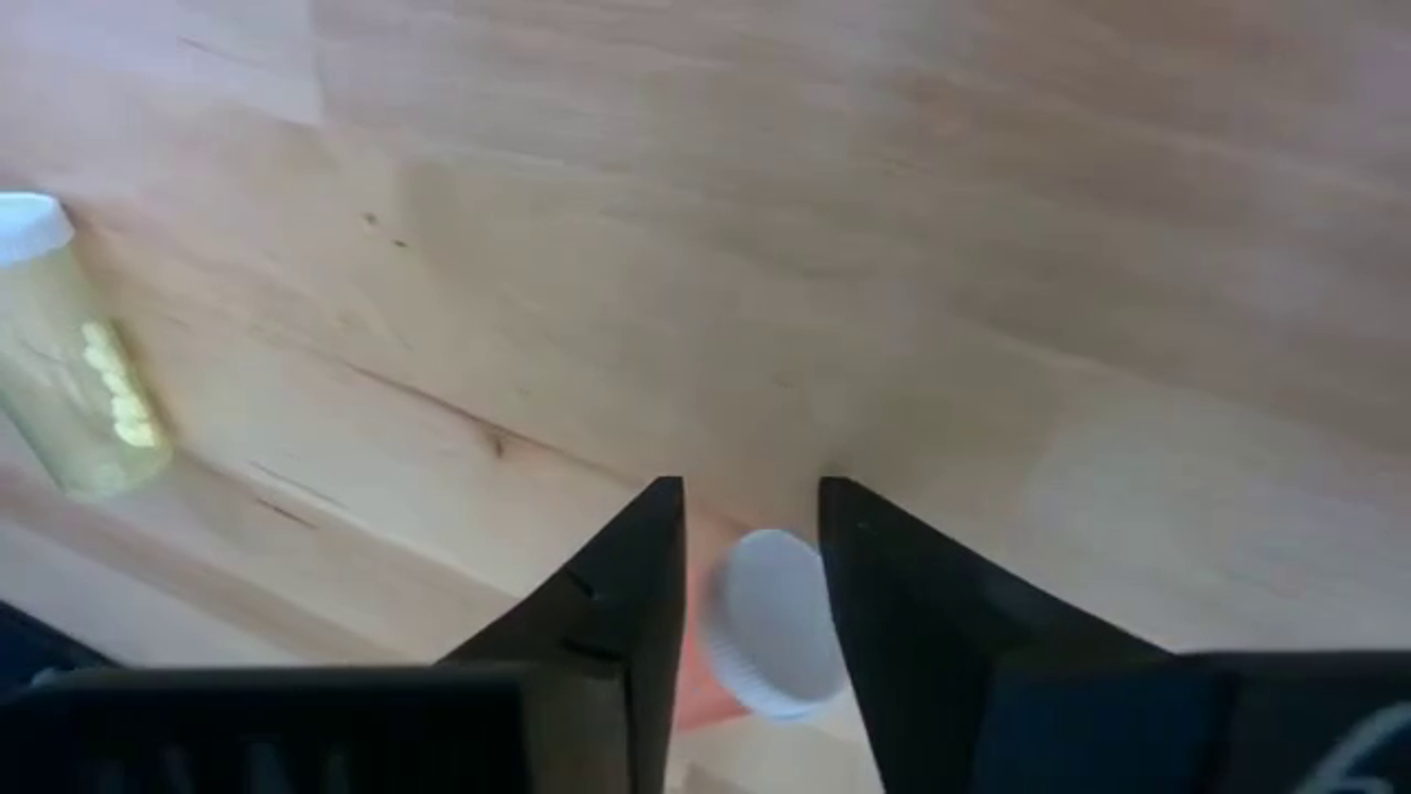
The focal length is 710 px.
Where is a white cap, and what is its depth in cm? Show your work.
Position in the image: (36, 230)
Opposite edges: (37, 195), (37, 256)
Size in the image = 256 − 195 = 61 px
Actual size ≈ 1.3 cm
Distance from the camera = focal length × actual size / size in the image = 710 × 1.3 / 61 = 15.1 cm
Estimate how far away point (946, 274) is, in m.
0.09
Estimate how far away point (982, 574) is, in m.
0.07
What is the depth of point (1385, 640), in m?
0.09
